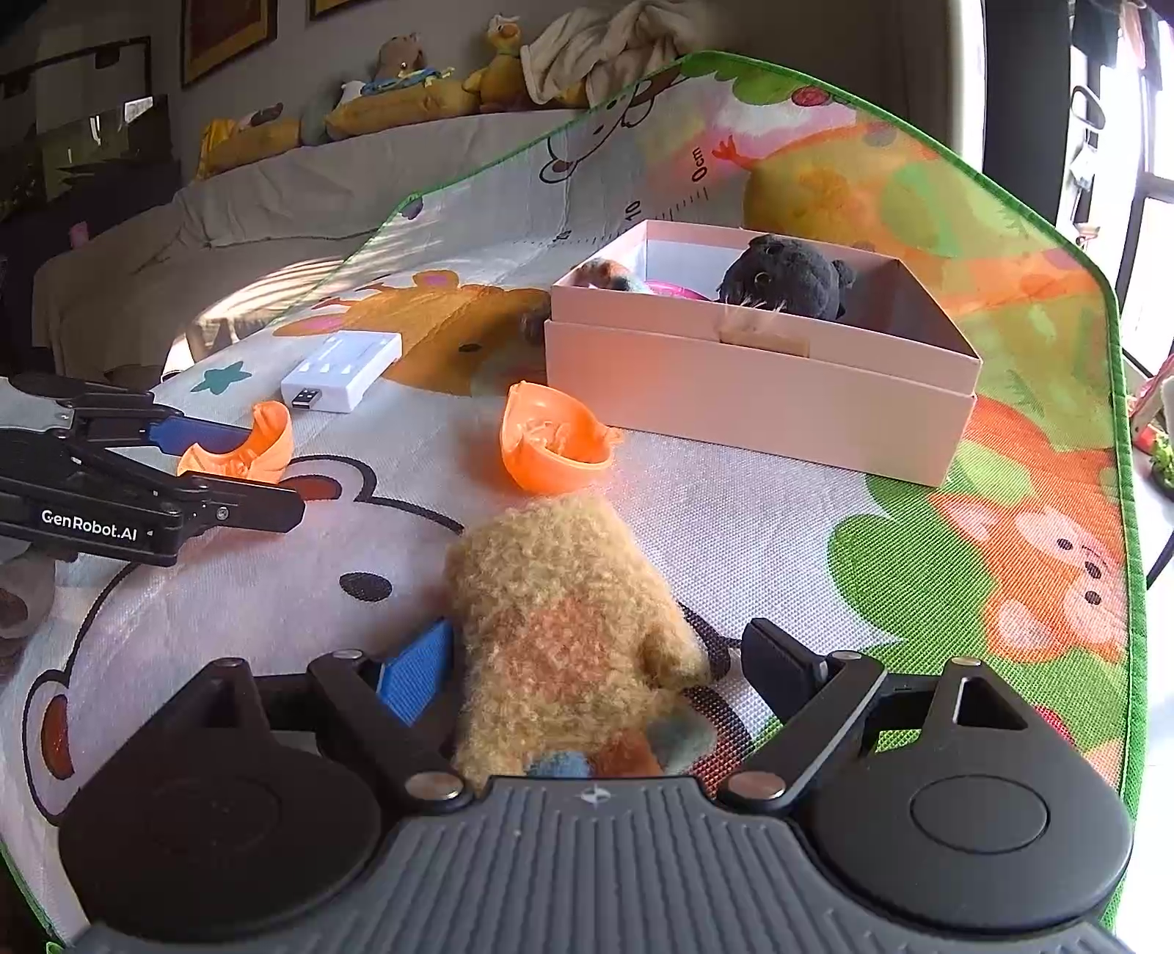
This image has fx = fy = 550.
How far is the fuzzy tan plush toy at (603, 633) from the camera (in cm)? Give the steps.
Physical size ≈ 6.4 cm
Edge pixels: (458, 643), (693, 627)
Apparent size = √((693 - 458)² + (643 - 627)²) = 236 px
Depth = focal length × physical size / apparent size = 550 × 6.4 / 236 = 14.9 cm
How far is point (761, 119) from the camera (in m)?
0.457
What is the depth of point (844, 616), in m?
0.167
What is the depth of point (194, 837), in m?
0.038
